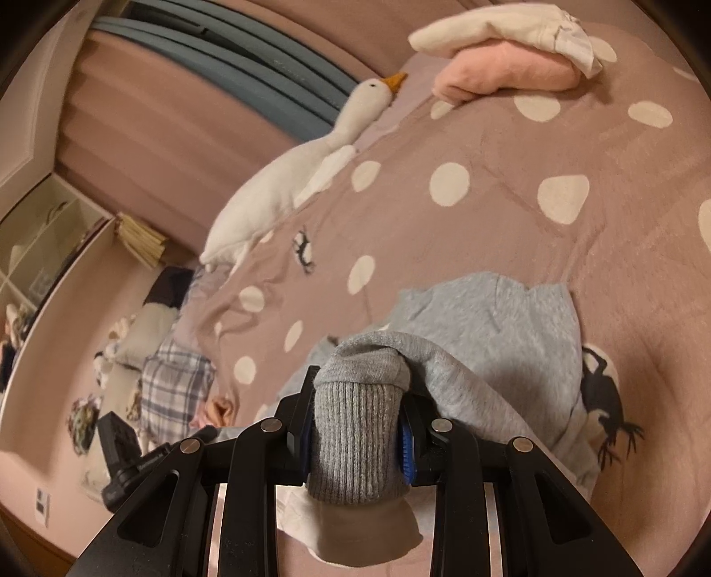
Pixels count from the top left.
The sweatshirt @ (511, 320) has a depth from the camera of one hundred eighty millimetres.
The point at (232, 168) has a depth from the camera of one thousand one hundred thirty-nine millimetres.
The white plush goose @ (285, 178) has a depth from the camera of six hundred forty-eight millimetres.
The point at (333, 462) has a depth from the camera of seventy-seven millimetres.
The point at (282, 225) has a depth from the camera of six hundred ten millimetres.
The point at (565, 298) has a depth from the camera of one hundred forty millimetres.
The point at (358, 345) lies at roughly one hundred millimetres from the camera.
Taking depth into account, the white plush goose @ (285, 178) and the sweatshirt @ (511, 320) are six hundred fifty-three millimetres apart.
